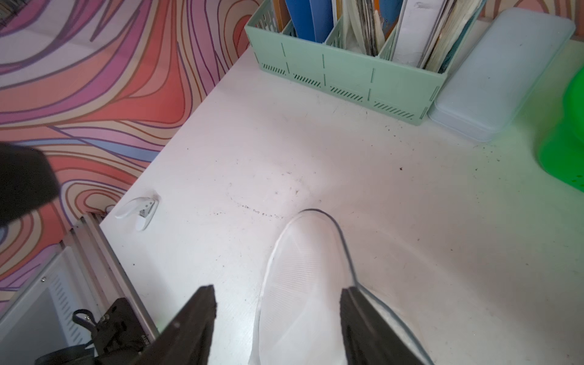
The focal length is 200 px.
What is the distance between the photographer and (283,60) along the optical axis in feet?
1.243

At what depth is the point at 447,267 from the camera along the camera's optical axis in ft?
0.819

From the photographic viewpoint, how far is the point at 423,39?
27.3 cm

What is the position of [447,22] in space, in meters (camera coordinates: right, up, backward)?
(0.202, 0.183, -0.250)

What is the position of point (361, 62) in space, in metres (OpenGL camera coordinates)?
(0.110, 0.156, -0.286)

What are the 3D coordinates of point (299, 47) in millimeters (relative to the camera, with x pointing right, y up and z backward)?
(27, 204, -331)

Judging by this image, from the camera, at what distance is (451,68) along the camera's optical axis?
0.312 metres

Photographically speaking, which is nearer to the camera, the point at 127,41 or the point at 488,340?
the point at 488,340

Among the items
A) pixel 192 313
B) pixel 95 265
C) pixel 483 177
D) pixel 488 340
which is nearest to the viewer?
pixel 192 313

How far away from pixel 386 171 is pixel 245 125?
0.263 metres

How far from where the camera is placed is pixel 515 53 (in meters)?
0.286

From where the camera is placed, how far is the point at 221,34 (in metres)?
0.462

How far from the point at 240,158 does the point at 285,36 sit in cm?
20.3

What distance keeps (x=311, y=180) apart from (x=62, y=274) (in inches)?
19.60

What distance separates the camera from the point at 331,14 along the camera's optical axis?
33.6cm

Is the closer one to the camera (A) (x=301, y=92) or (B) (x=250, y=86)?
(A) (x=301, y=92)

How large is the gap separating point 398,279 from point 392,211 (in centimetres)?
8.1

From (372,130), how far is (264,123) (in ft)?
0.627

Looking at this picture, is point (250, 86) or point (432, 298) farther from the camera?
point (250, 86)

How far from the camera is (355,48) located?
33.5 cm

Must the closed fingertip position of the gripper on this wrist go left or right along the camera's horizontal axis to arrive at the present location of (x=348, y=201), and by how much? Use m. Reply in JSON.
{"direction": "right", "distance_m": 0.097}

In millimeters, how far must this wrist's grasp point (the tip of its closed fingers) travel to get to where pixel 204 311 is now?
35

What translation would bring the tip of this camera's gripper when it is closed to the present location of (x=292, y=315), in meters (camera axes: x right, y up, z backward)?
(0.012, -0.116, -0.178)

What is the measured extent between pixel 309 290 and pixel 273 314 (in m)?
0.058

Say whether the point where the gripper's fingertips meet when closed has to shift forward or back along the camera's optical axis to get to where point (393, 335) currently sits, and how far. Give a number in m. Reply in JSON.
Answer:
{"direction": "back", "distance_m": 0.030}

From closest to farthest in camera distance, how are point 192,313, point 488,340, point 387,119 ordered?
point 192,313 < point 488,340 < point 387,119

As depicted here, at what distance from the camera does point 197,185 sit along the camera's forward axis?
0.382 m
